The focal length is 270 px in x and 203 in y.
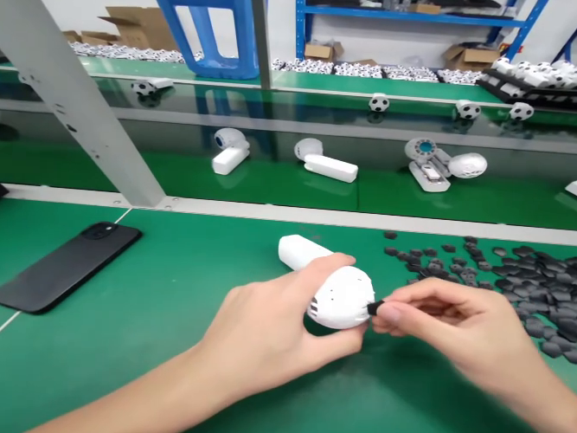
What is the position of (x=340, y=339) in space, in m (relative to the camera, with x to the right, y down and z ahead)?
(0.042, 0.126, 0.219)

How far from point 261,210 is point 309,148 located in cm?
21.6

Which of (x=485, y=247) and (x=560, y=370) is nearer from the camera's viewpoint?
(x=560, y=370)

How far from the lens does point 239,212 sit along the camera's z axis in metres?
0.422

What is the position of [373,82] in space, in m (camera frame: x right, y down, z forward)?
(0.633, -1.337, 1.836)

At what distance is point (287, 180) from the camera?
57.0 centimetres

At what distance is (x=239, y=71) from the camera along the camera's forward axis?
1.010m

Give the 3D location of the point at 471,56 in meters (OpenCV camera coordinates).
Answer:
(1.530, -1.782, 1.919)

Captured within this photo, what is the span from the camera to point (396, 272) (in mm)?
353

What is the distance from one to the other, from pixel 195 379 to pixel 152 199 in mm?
350

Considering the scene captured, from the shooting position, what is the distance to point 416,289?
0.689 ft

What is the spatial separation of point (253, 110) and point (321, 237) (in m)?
1.032

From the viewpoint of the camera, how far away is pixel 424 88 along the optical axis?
1758 millimetres

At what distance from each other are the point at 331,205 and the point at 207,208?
8.64 inches

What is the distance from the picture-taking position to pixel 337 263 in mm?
234

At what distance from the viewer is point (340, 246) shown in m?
0.387

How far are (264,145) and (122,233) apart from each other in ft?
3.438

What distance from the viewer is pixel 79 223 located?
1.416 feet

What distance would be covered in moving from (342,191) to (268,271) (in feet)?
0.886
